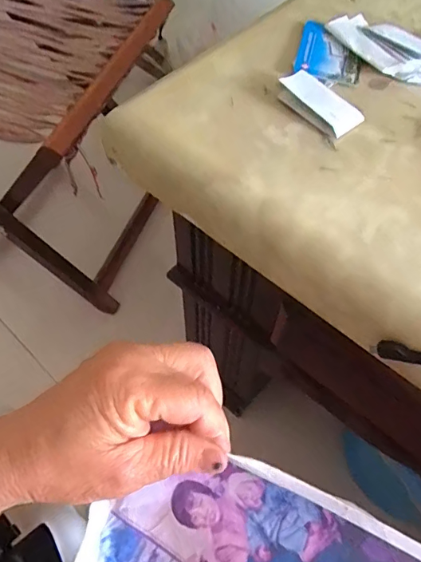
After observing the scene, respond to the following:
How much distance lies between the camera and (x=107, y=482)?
0.20 meters

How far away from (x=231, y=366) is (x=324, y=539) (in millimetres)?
371

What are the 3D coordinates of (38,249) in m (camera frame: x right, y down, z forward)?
(-0.289, -0.053, 0.748)

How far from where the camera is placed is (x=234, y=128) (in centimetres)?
33.6

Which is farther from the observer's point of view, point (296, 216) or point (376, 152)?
point (376, 152)

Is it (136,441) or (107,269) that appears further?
(107,269)

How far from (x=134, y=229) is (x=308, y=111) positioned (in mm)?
548

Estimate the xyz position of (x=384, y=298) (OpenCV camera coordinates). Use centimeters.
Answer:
(10.6, 1.0, 27.0)

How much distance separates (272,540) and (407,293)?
15.6 cm

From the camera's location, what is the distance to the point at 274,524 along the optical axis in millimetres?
219

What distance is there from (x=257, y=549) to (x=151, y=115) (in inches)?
11.62

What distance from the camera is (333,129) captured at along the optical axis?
332mm

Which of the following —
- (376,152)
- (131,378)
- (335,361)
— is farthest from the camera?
(335,361)

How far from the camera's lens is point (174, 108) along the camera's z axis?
345 millimetres

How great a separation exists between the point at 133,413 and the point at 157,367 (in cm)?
2.4

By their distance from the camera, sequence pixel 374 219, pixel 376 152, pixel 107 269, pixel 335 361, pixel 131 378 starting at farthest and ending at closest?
pixel 107 269, pixel 335 361, pixel 376 152, pixel 374 219, pixel 131 378

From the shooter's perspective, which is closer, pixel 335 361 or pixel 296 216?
pixel 296 216

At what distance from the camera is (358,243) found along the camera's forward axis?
281mm

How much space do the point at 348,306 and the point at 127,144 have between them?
21.7 centimetres

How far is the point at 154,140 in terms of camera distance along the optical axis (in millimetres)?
345

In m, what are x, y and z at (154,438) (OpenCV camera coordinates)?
(-0.027, 0.075, 0.212)

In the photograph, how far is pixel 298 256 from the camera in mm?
294

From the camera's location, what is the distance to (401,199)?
0.991 ft
